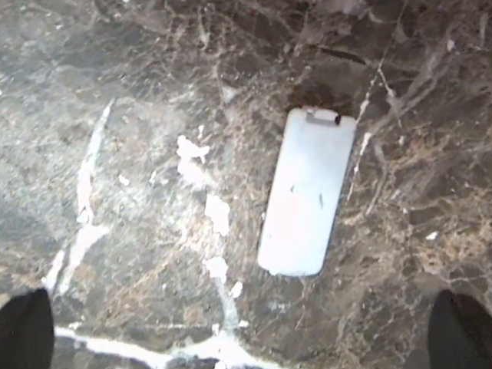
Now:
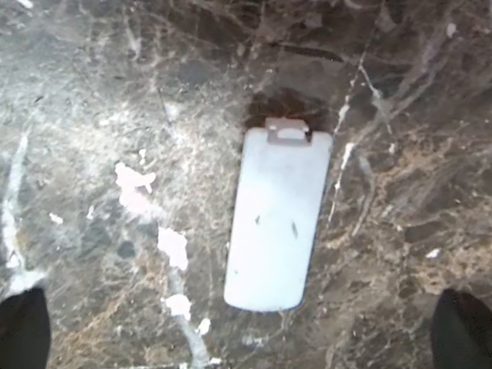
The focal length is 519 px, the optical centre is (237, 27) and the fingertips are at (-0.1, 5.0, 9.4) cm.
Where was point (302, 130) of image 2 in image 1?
[333, 115]
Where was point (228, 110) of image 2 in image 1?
[273, 97]
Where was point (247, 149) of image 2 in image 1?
[288, 126]
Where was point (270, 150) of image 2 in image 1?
[308, 127]
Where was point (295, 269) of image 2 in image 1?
[318, 238]
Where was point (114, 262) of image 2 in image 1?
[167, 224]
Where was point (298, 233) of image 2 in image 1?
[324, 204]
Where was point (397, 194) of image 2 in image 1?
[404, 180]
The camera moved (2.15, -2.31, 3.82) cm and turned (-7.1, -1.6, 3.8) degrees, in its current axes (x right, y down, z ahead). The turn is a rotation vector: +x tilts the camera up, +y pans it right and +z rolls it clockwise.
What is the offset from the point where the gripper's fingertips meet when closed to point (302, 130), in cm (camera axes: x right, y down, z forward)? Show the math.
In image 1: (333, 115)
Lens distortion: small
Without the rotation = (333, 115) rotated by (7.1, 1.6, -3.8) degrees = (350, 43)
Shift in y = 43 - 130 = -87 px
Pixels from centre = 43 - 27 = 16 px
Depth = (focal length · move down - pixels from centre · move ahead) / shift = (519 · (-2.31) - 16 · 3.82) / (-87) = (-1198.89 - 61.12) / (-87) = -1260.01 / (-87) = 14.5 cm
Right of the camera ≈ 1.8 cm
Down from the camera ≈ 2.7 cm
Offset = (right, down, depth) - fingertips = (1.8, 2.7, 14.5) - (-0.1, 5.0, 9.4) = (1.9, -2.3, 5.1) cm
Would the fingertips close on that exact spot? no
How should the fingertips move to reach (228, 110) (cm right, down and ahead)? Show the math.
In image 1: (273, 97)
Lens distortion: small
Without the rotation = (273, 97) rotated by (7.1, 1.6, -3.8) degrees = (290, 29)
Shift in y = 29 - 110 = -81 px
Pixels from centre = 29 - 27 = 2 px
Depth = (focal length · move down - pixels from centre · move ahead) / shift = (519 · (-2.31) - 2 · 3.82) / (-81) = (-1198.89 - 7.64) / (-81) = -1206.53 / (-81) = 14.9 cm
Right of the camera ≈ -0.3 cm
Down from the camera ≈ 2.2 cm
Offset = (right, down, depth) - fingertips = (-0.3, 2.2, 14.9) - (-0.1, 5.0, 9.4) = (-0.2, -2.8, 5.5) cm
Would the fingertips close on that exact spot? no
